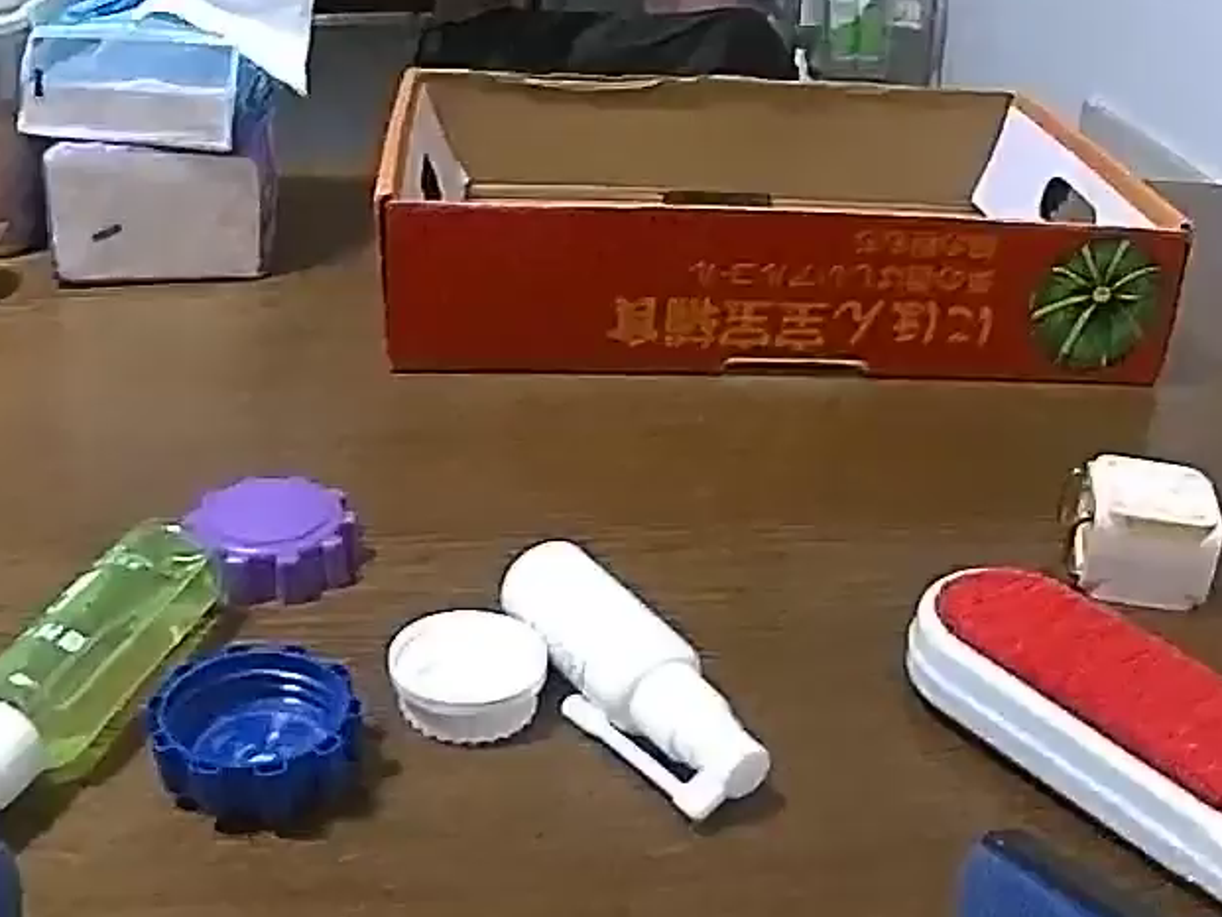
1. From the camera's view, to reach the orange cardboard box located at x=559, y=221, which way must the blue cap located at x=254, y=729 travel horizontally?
right
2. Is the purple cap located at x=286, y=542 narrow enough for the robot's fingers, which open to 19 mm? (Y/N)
N.
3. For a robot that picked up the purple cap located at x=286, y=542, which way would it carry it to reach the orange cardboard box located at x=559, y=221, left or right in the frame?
right
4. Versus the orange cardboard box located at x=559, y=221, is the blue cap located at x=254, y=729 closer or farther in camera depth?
closer
